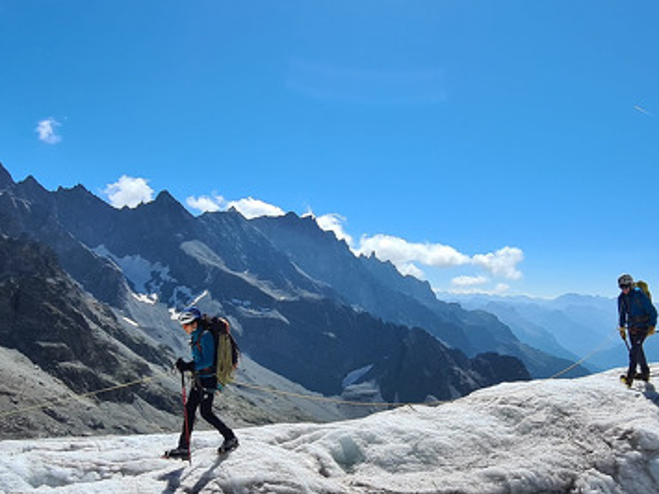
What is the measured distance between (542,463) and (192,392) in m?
7.04

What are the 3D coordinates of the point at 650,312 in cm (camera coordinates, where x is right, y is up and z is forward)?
(927, -198, 1904)

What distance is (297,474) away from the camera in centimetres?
1176

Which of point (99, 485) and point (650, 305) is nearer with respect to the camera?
point (99, 485)

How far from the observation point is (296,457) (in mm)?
12589

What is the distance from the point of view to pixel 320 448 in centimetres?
1309

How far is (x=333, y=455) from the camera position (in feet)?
43.0

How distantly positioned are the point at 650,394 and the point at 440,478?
646cm

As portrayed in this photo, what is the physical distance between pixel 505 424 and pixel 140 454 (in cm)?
777

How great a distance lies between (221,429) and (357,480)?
9.24ft

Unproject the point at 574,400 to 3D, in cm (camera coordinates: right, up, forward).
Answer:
(564, -358, 1509)

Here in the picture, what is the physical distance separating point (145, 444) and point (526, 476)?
8644 millimetres

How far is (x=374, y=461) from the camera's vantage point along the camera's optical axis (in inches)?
511

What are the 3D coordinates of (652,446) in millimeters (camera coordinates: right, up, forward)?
(6376, -3980, 12845)

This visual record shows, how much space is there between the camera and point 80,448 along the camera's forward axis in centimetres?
1463

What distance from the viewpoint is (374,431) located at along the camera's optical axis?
1374cm

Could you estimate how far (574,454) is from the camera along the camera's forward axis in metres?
12.9

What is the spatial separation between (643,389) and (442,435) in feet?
20.2

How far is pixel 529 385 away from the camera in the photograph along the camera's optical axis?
17.1 m

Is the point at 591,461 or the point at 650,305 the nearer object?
the point at 591,461
